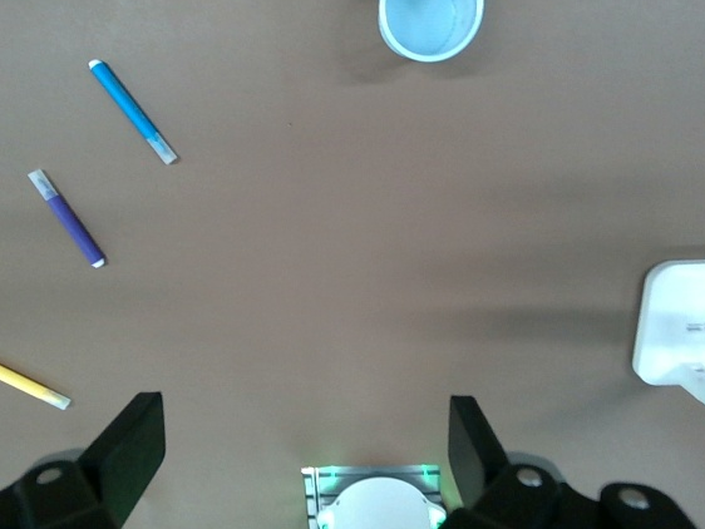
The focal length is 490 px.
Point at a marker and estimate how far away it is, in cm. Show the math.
Pixel: (99, 69)
Edges: (93, 60), (172, 162)
Size in the image = √((172 − 93)² + (162 − 60)²) = 129 px
Real size ≈ 13.3 cm
Distance from the camera = focal length × real size / size in the image = 490 × 13.3 / 129 = 50.5 cm
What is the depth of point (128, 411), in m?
0.14
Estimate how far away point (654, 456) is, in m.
0.68
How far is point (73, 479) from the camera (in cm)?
10.5
